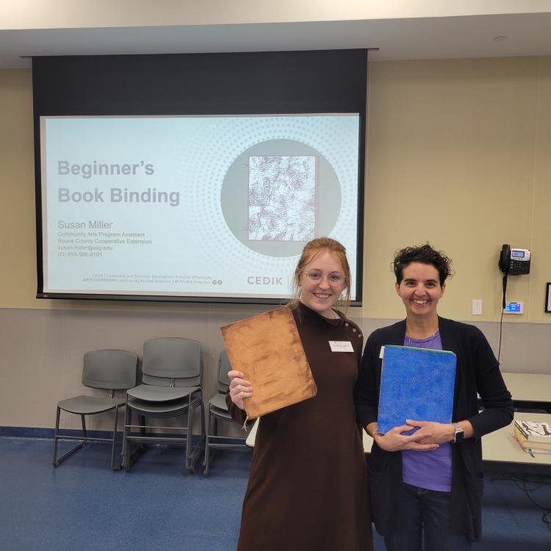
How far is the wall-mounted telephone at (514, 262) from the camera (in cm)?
337.7
